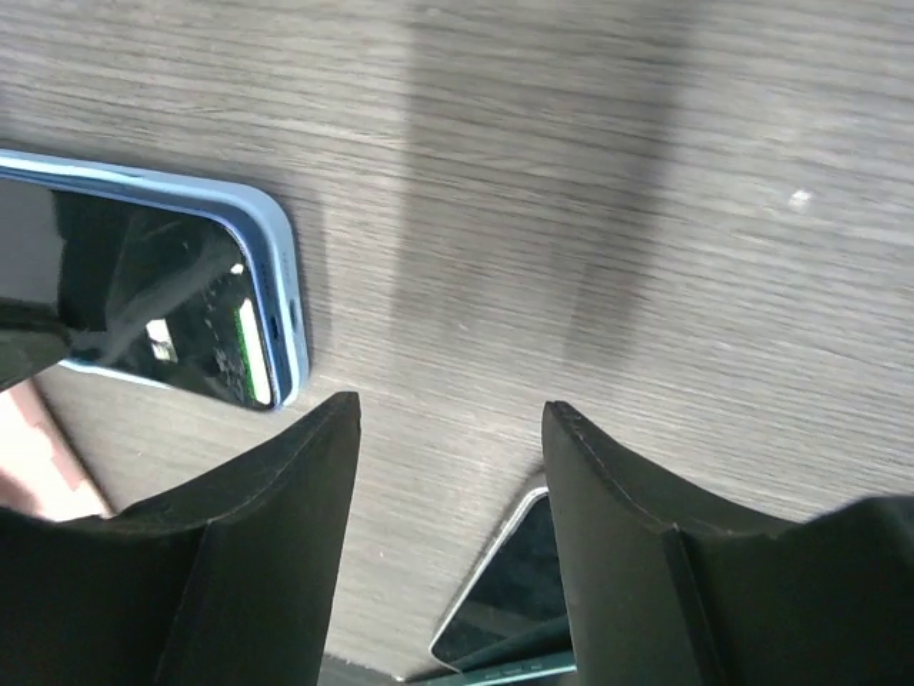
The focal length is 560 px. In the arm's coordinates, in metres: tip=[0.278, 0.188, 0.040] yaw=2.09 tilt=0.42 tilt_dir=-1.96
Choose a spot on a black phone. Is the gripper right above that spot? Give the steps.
Black phone: at (507, 600)
Going straight down, the gripper lands at: (473, 356)
Gap right in the picture: about 0.017 m
Gap up in the picture: about -0.111 m
Picture right, in the arm's axes = (cos(yaw), sin(yaw)) = (cos(2.09), sin(2.09)) = (-0.496, 0.868)
Picture up, in the arm's axes = (-sin(yaw), cos(yaw)) = (-0.868, -0.496)
Move = gap right * picture right + gap up * picture up = 0.017 * (-0.496, 0.868) + (-0.111) * (-0.868, -0.496) = (0.088, 0.070) m
Target = tip + move = (0.278, 0.188) + (0.088, 0.070) = (0.366, 0.258) m
Length of the move = sqrt(0.088^2 + 0.070^2) = 0.112 m
Lined up (within 0.02 m)? 0.112 >= 0.02, so no
